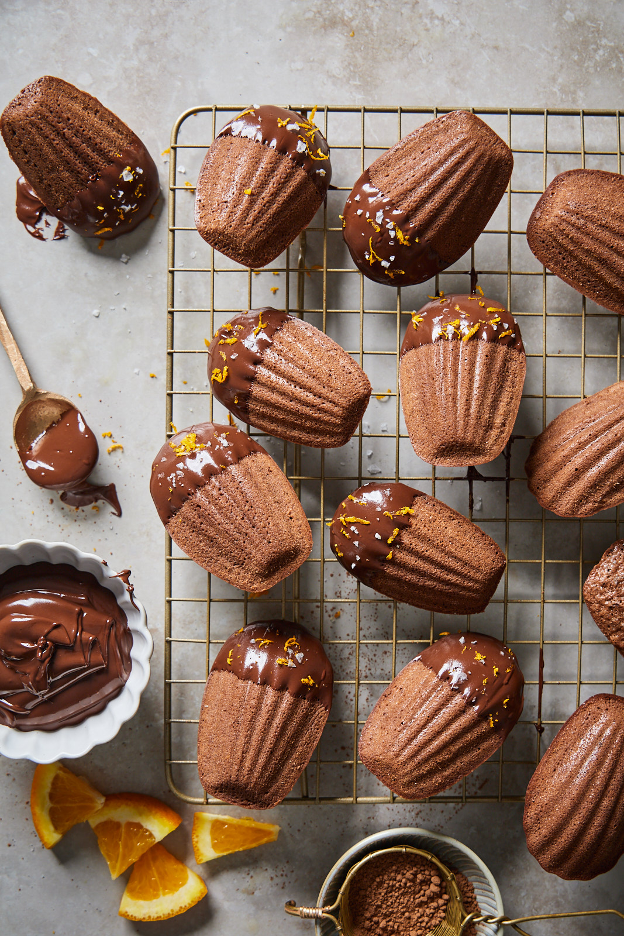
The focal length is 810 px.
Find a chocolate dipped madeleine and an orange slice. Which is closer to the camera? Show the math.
Chocolate dipped madeleine: at (263, 712), depth ≈ 30.0 cm
Orange slice: at (130, 828), depth ≈ 34.3 cm
Compare the depths: 30.0 < 34.3
Closer to the camera: chocolate dipped madeleine
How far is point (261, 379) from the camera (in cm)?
30.2
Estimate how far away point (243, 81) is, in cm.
34.6
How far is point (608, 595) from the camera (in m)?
0.32
